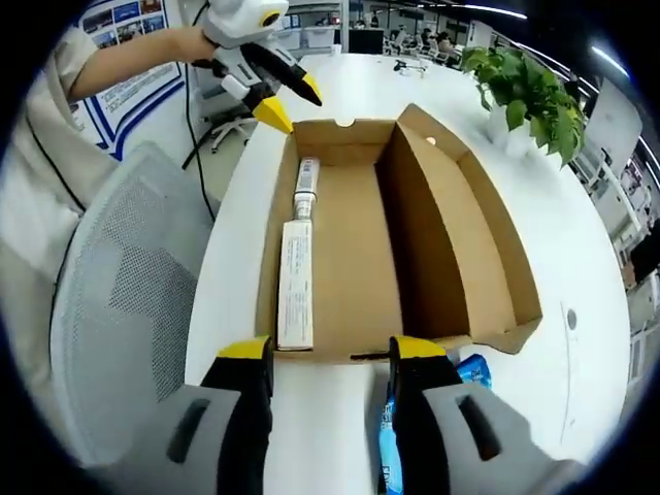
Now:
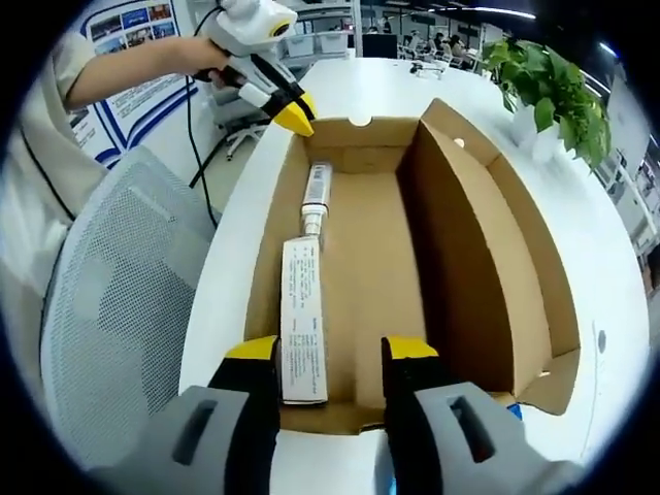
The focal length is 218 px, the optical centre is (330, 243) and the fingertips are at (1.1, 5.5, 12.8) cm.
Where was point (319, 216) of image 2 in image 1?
[308, 202]
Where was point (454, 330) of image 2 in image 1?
[422, 295]
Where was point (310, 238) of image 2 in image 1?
[305, 220]
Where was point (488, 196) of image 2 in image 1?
[452, 188]
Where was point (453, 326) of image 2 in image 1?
[421, 292]
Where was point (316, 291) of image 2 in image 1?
[308, 261]
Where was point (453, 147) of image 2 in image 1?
[424, 146]
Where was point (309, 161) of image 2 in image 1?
[299, 156]
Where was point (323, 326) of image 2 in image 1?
[312, 289]
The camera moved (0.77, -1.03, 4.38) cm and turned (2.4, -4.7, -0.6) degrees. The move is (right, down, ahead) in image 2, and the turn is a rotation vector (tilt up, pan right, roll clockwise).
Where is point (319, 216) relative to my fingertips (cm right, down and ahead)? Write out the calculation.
Match in image 1: (308, 202)
Lens distortion: small
Corrected for the turn = (308, 202) rotated by (-2.4, 4.7, 0.6) degrees = (326, 211)
Shift in x = 326 - 319 = 7 px, too small to triangulate
Depth by eye ≈ 22.8 cm
Right of the camera = (x - centre x) * depth / focal length = (319 - 330) * 22.8 / 218 = -1.2 cm
Down from the camera = (y - centre y) * depth / focal length = (216 - 243) * 22.8 / 218 = -2.8 cm
Offset = (right, down, depth) - fingertips = (-1.2, -2.8, 22.8) - (1.1, 5.5, 12.8) = (-2.3, -8.3, 10.0) cm
Between the fingers? no
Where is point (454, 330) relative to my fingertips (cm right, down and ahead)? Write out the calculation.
Match in image 1: (422, 295)
Lens distortion: too large to triangulate
Depth by eye ≈ 14.8 cm
Right of the camera ≈ 10.2 cm
Down from the camera ≈ 7.1 cm
Offset = (right, down, depth) - fingertips = (10.2, 7.1, 14.8) - (1.1, 5.5, 12.8) = (9.1, 1.6, 2.0) cm
Between the fingers? no
